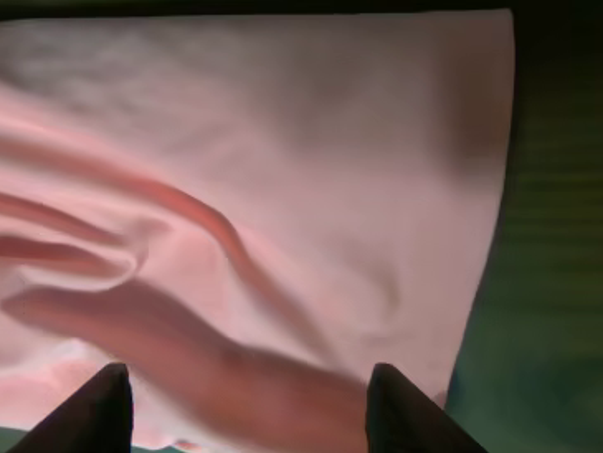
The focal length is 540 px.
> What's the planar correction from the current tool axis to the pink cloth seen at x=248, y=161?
1 millimeter left; 21 millimeters up.
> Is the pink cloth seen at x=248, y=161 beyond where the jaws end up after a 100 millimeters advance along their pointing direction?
No.
